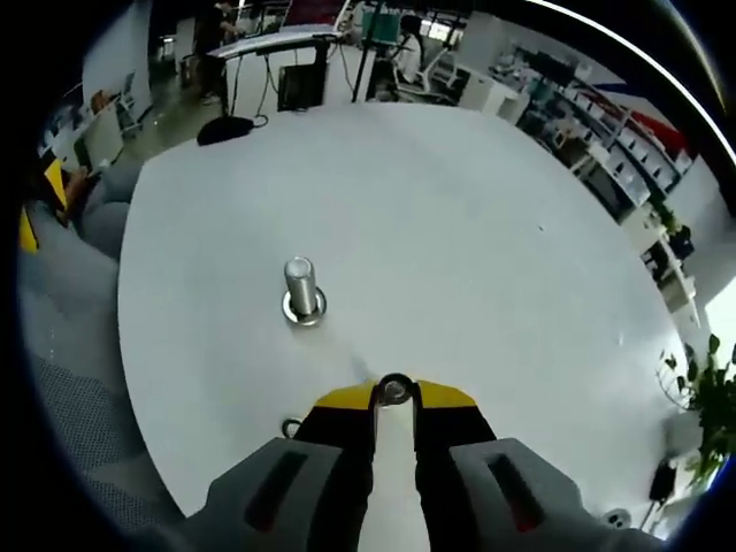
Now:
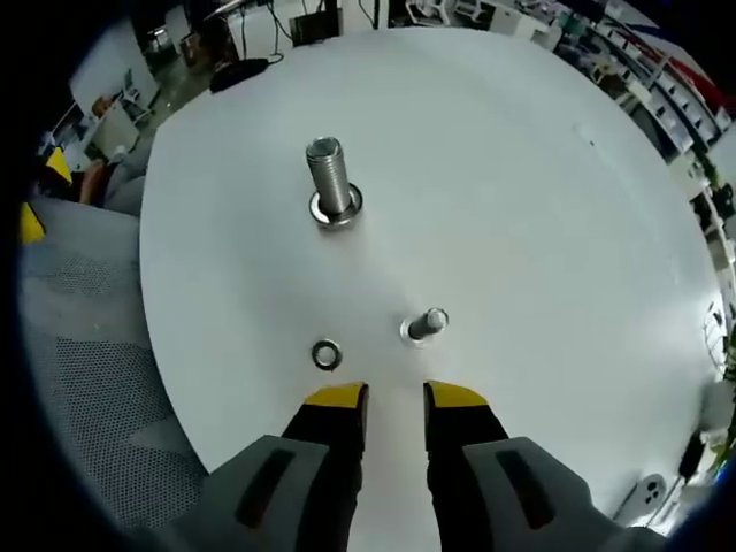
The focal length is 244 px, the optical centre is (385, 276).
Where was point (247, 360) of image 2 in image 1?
[223, 428]
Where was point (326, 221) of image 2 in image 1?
[294, 320]
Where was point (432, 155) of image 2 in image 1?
[392, 257]
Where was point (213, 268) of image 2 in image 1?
[190, 341]
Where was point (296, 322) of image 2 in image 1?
[267, 403]
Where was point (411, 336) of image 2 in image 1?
hidden
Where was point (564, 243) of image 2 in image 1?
[504, 335]
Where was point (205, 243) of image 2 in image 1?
[183, 313]
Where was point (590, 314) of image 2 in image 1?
[527, 394]
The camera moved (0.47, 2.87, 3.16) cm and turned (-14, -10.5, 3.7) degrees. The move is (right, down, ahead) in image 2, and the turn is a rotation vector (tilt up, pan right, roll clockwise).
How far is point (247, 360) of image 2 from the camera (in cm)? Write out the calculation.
Match in image 1: (223, 428)
Lens distortion: too large to triangulate
Depth ≈ 13.9 cm
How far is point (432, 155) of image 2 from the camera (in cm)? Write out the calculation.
Match in image 1: (392, 257)
Lens distortion: too large to triangulate
Depth ≈ 19.4 cm
